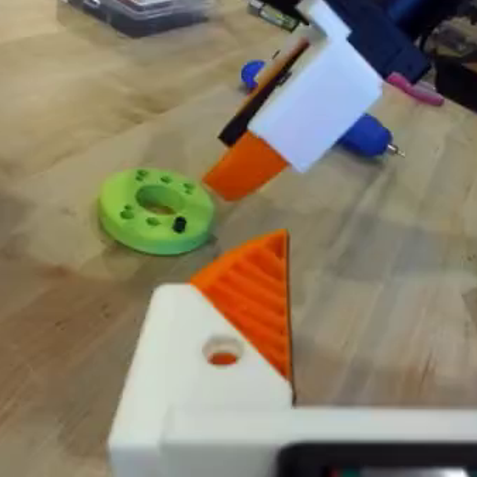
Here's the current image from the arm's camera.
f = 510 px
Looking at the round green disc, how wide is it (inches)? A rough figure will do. Approx. 3 inches
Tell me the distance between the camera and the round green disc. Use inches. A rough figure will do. Approx. 16 inches
